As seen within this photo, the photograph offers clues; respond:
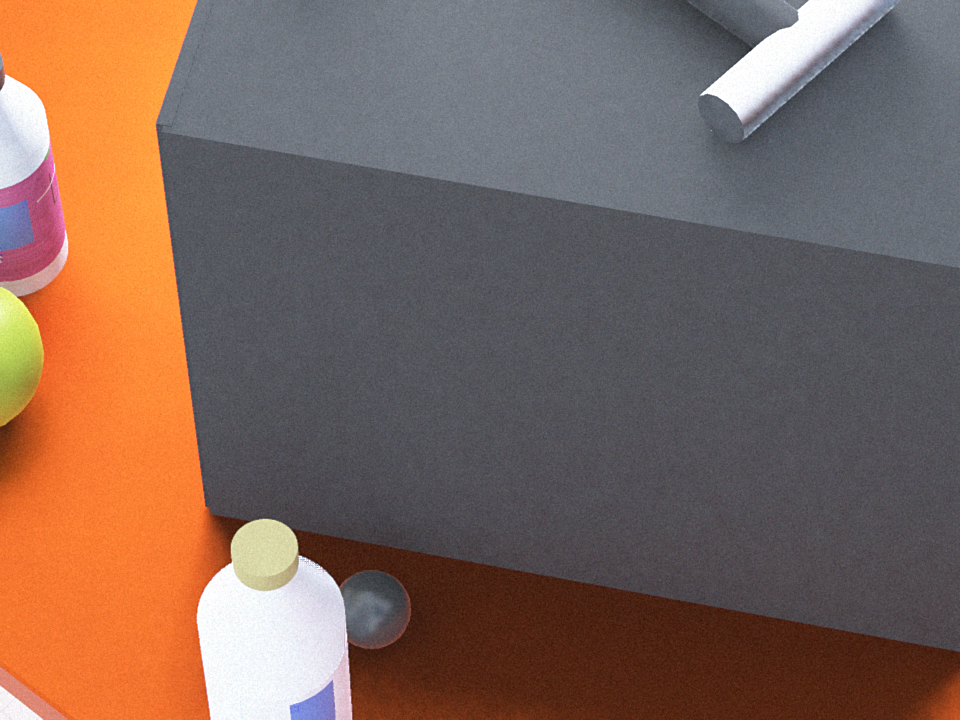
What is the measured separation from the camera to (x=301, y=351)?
1547 mm

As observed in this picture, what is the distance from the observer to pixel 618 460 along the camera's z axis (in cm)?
156.7

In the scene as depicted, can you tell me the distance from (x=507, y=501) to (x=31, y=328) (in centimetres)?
27.3

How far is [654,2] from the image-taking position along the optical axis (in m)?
1.47

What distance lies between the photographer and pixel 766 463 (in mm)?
1542

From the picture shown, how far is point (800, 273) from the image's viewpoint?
4.630 feet

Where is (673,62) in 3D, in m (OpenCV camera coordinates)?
(0.087, -0.133, 1.447)

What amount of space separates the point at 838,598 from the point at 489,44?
363 mm

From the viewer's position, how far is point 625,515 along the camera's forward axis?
1.61 metres

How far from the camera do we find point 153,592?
1667mm

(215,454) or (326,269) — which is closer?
(326,269)

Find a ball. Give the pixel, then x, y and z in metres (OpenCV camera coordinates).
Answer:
(374, 609), at (-0.053, 0.125, 1.619)

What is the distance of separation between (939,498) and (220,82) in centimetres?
39.6

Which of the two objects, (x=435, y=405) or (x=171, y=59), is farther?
(x=171, y=59)

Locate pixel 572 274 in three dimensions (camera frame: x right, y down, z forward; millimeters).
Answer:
(41, -38, 1448)

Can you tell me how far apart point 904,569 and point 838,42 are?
299mm

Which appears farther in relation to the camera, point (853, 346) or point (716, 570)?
point (716, 570)

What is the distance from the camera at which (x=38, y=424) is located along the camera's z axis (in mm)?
1724
